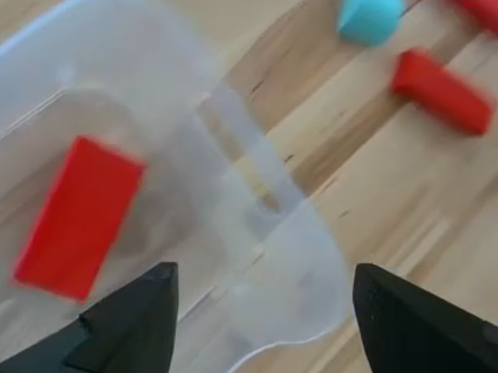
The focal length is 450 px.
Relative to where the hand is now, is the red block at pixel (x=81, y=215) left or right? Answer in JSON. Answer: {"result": "left"}
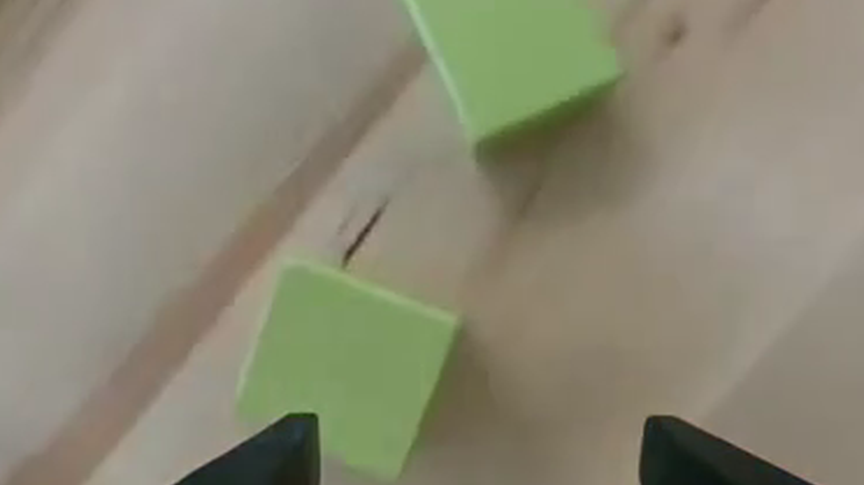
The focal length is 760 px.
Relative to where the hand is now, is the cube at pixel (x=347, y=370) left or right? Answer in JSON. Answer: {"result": "left"}
